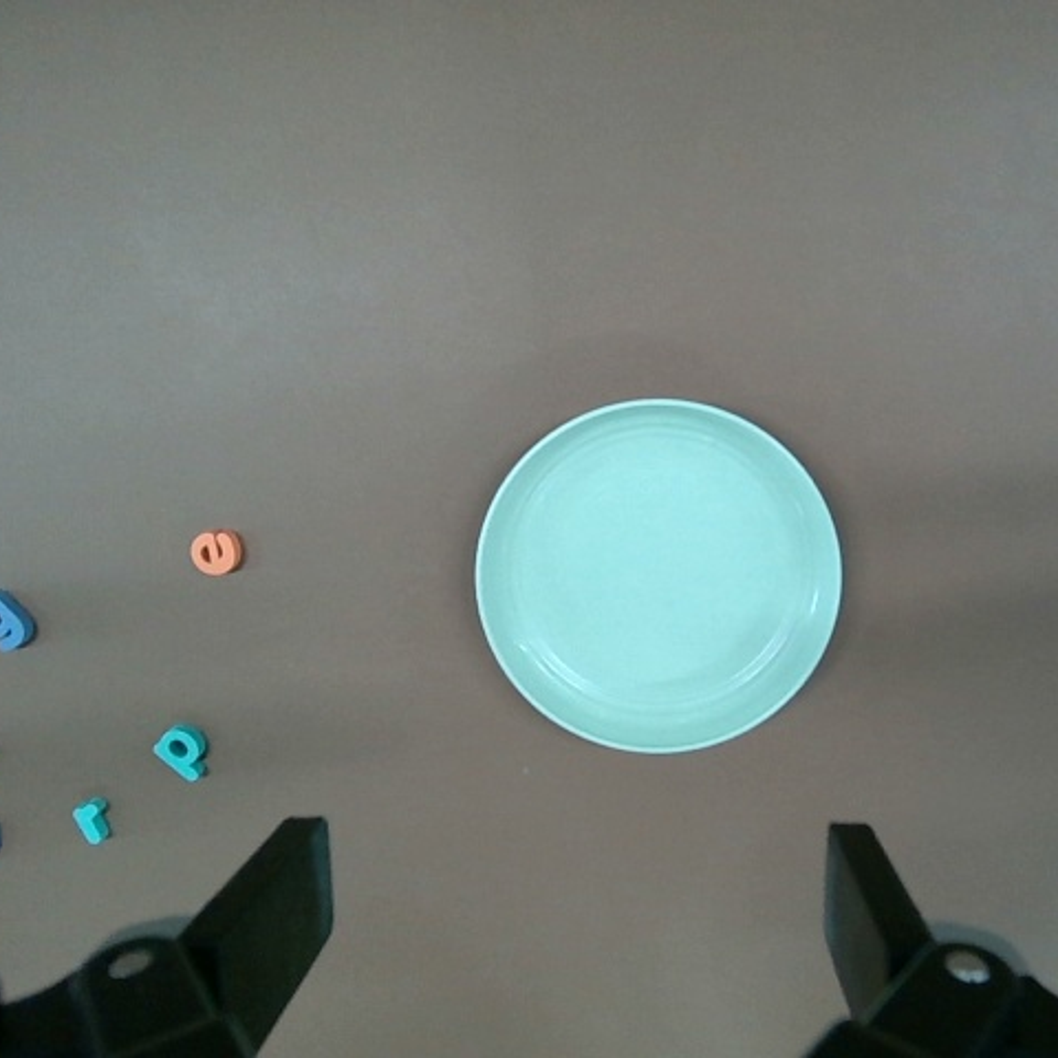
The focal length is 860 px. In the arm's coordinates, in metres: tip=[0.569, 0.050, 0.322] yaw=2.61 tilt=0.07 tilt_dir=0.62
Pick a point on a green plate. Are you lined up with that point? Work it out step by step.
Green plate: pixel (660, 567)
Where the gripper would land: (632, 537)
Offset right in the picture ≈ 0.016 m
Offset up in the picture ≈ -0.017 m
Picture right, in the arm's axes = (cos(yaw), sin(yaw)) = (cos(2.61), sin(2.61)) = (-0.862, 0.507)
Picture up, in the arm's axes = (-sin(yaw), cos(yaw)) = (-0.507, -0.862)
Move = offset right · picture right + offset up · picture up = 0.016 · (-0.862, 0.507) + (-0.017) · (-0.507, -0.862) = (-0.005, 0.023) m
Goal = tip + move = (0.569, 0.050) + (-0.005, 0.023) = (0.564, 0.073) m
Distance to move = √((-0.005)² + 0.023²) = 0.024 m
Lined up (within 0.02 m)? 0.024 ≥ 0.02, so no
